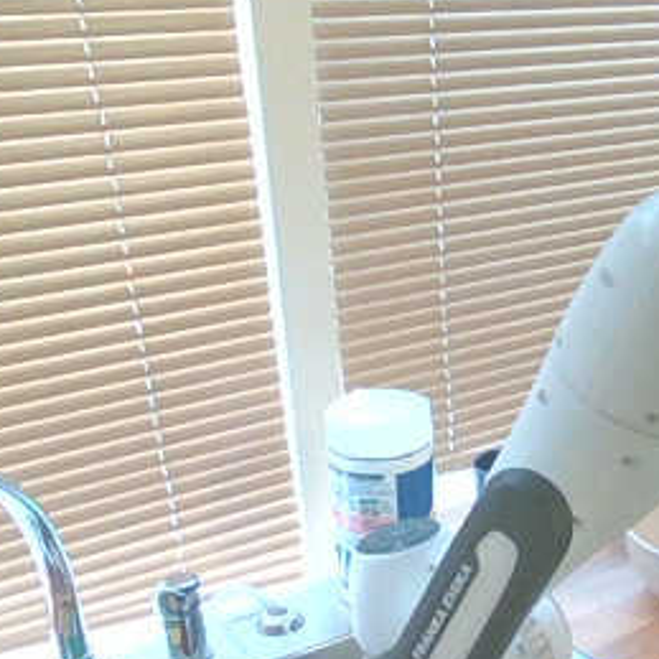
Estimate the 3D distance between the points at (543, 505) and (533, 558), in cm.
3.2
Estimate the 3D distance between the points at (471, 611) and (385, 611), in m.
0.161
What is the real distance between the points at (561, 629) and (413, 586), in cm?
11.2
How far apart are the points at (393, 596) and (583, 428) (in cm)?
24.6
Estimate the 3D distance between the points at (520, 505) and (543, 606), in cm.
18.1
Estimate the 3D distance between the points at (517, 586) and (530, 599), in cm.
1.2
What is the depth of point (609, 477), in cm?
56.3
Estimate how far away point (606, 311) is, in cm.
53.5
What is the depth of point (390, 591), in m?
0.747
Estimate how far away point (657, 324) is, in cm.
51.6
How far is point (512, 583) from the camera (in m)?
0.583
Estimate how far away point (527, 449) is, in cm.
57.9
